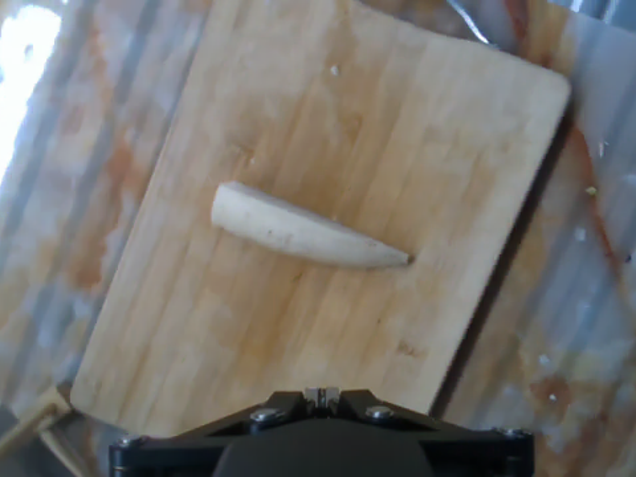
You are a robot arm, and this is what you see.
From the lens, pixel column 432, row 158 is about 394 mm away.
The vector from pixel column 88, row 146 to pixel column 257, row 24 has a length of 147 mm.
The distance from the camera to pixel column 240, row 292 is 414 mm.
In this image, the depth of pixel column 319, row 77 is roughly 393 mm.
